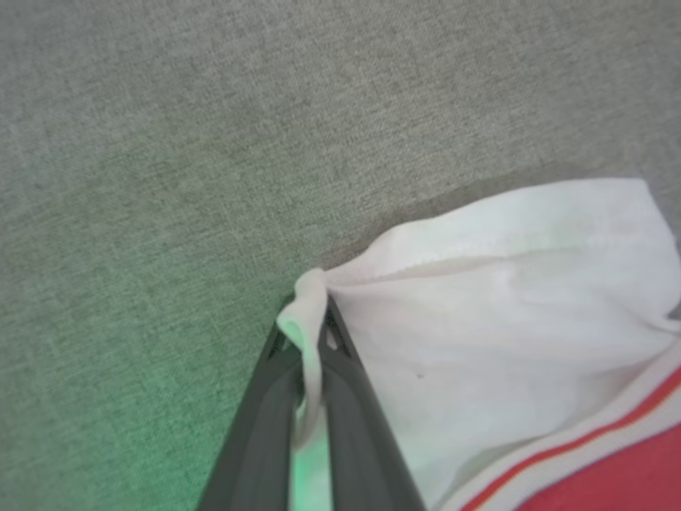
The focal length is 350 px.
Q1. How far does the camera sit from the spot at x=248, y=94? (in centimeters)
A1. In camera coordinates, the spot at x=248, y=94 has a depth of 8.3 cm.

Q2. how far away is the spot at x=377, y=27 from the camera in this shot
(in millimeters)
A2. The range from the camera to the spot at x=377, y=27 is 85 mm.

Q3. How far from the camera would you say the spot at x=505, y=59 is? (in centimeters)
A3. The camera is separated from the spot at x=505, y=59 by 8.9 cm.

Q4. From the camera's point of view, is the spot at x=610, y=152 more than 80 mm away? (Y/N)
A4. Y.

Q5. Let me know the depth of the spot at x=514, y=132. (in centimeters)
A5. Seen from the camera, the spot at x=514, y=132 lies at a depth of 9.3 cm.

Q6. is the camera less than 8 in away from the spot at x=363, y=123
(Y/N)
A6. Y.

